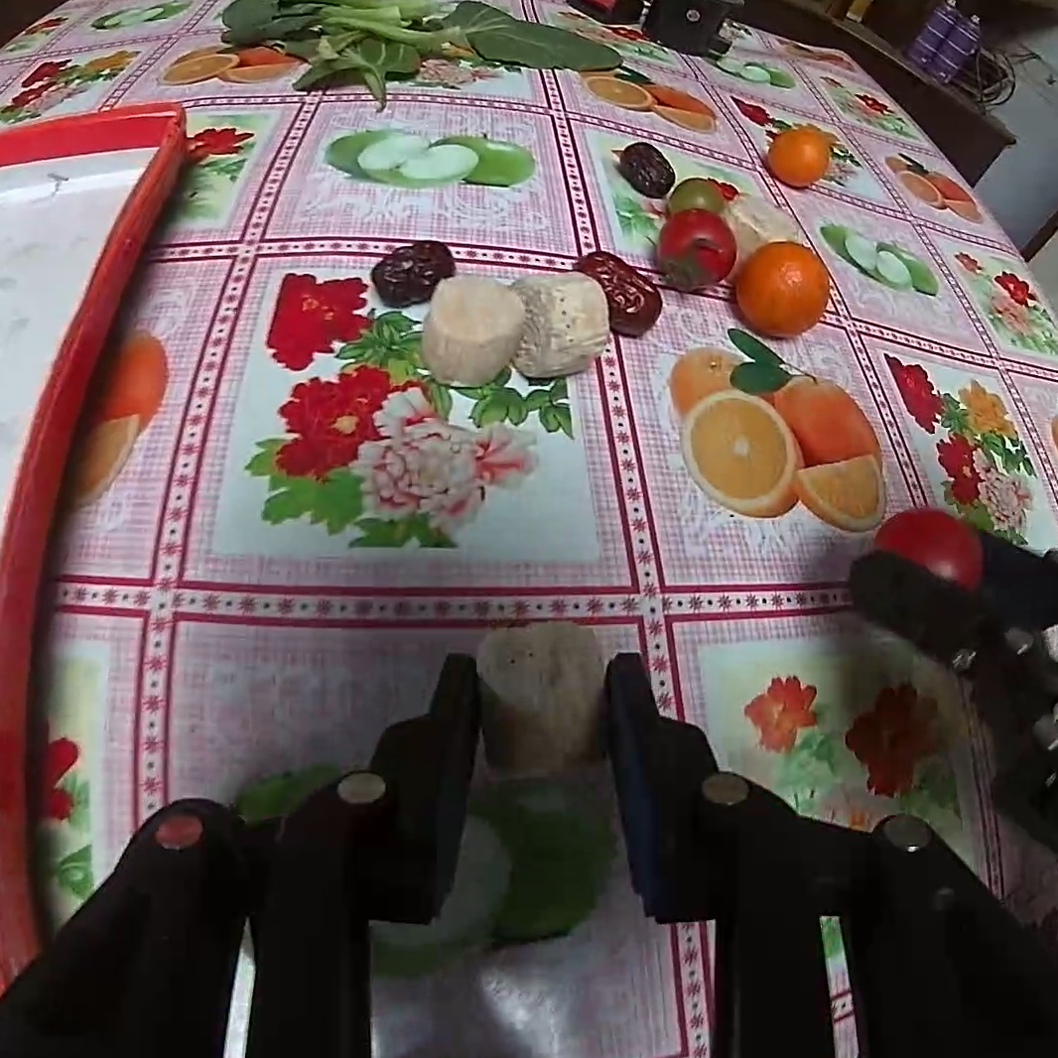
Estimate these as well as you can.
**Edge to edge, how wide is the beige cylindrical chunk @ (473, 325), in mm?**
26 mm

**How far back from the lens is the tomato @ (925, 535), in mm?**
130 mm

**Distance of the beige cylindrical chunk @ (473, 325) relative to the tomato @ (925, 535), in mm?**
127 mm

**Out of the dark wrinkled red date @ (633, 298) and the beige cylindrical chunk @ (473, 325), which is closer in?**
the beige cylindrical chunk

